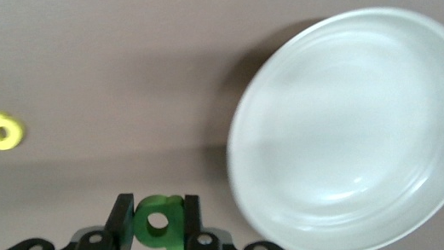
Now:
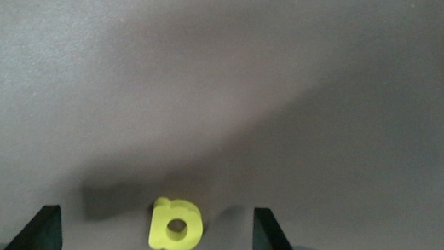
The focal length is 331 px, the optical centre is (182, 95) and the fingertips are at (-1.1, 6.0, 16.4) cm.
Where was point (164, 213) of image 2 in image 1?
out of view
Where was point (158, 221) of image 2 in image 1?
out of view
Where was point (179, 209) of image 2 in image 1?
[7, 122]
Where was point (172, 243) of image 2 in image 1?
out of view
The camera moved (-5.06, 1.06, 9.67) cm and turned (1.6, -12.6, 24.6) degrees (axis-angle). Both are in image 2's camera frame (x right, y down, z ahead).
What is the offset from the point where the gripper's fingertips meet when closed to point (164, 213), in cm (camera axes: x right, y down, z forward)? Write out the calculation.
Same point in image 1: out of view, so can't triangulate
Estimated depth ≈ 15.6 cm
Right of the camera = (x − centre x) × depth / focal length = (164 − 182) × 15.6 / 331 = -0.8 cm
Down from the camera = (y − centre y) × depth / focal length = (213 − 95) × 15.6 / 331 = 5.6 cm
From the fingertips = (right, down, depth) − fingertips = (-0.8, 5.6, 15.6) − (-1.1, 6.0, 16.4) = (0.3, -0.4, -0.8) cm
Between the fingers? yes
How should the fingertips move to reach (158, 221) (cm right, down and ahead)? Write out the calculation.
Same point in image 1: out of view, so can't triangulate
Estimated depth ≈ 15.7 cm
Right of the camera = (x − centre x) × depth / focal length = (158 − 182) × 15.7 / 331 = -1.1 cm
Down from the camera = (y − centre y) × depth / focal length = (221 − 95) × 15.7 / 331 = 6.0 cm
From the fingertips = (right, down, depth) − fingertips = (-1.1, 6.0, 15.7) − (-1.1, 6.0, 16.4) = (0.0, 0.0, -0.7) cm
Between the fingers? yes
